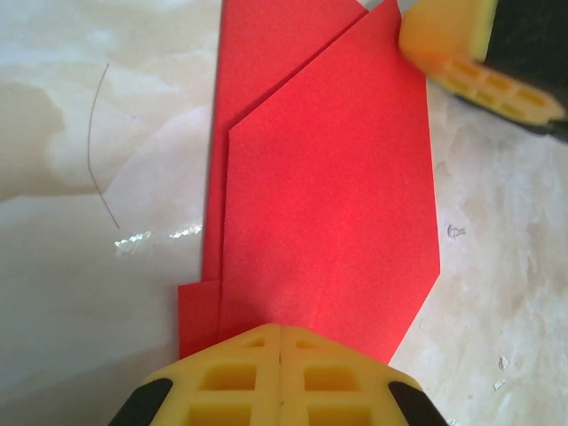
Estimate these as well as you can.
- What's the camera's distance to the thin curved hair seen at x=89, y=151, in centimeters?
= 7.6
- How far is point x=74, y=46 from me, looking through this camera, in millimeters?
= 76
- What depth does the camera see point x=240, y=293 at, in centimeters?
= 8.9
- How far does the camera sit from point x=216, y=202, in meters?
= 0.090
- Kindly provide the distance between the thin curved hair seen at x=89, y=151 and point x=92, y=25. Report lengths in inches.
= 1.1
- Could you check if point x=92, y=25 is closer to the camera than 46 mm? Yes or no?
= no
